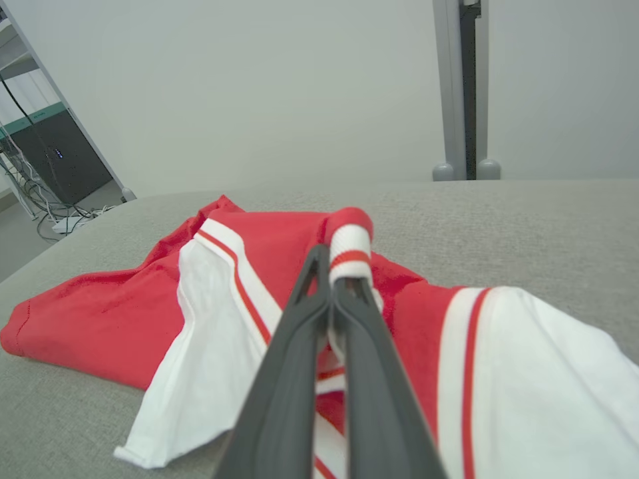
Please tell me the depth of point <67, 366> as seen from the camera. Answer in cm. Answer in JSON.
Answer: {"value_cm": 24.9}
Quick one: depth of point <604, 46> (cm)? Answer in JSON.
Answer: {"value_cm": 40.4}
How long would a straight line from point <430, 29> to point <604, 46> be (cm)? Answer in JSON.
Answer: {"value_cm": 23.5}
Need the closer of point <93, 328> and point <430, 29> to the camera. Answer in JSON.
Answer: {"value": "point <93, 328>"}
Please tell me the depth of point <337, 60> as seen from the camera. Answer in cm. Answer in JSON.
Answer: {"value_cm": 55.7}
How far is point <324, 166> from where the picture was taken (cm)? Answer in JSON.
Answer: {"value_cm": 69.8}
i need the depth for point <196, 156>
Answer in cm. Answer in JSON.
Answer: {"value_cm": 84.0}
